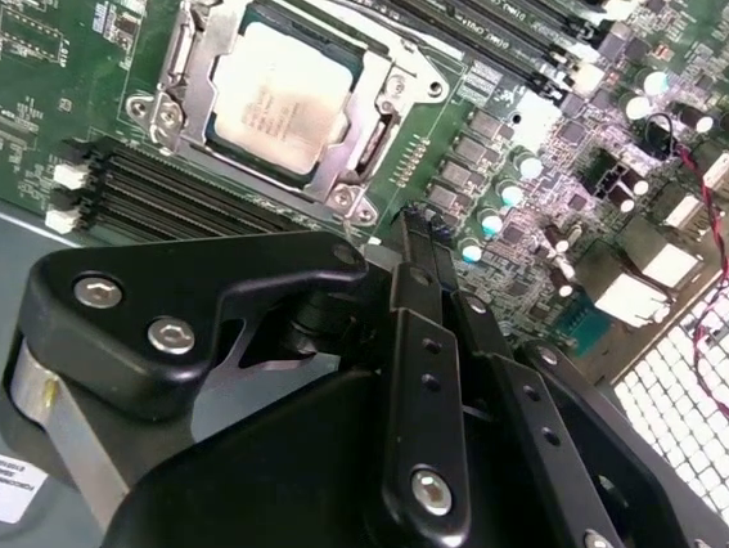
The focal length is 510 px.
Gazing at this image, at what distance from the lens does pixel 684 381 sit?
0.568 feet

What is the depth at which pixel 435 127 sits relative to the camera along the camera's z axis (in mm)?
189

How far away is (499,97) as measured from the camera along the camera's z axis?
0.600ft

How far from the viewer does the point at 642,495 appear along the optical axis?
87 millimetres

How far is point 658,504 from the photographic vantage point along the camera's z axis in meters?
0.08

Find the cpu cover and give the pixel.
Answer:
(180, 77)

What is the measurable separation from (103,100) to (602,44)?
174mm

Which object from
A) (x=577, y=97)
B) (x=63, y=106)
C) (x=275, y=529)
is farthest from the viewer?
(x=63, y=106)

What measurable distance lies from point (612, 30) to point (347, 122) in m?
0.09

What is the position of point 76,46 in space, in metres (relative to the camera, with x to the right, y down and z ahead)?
(-0.101, -0.080, 0.180)

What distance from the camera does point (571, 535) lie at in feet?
0.21

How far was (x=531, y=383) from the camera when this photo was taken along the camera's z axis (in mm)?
95

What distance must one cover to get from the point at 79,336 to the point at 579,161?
0.18 m

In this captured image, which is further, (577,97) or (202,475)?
(577,97)

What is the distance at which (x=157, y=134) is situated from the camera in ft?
0.62

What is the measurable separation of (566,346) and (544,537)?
0.18 meters

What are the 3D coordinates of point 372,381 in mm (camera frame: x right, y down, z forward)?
(1, 18, 88)

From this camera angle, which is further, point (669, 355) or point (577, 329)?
point (577, 329)
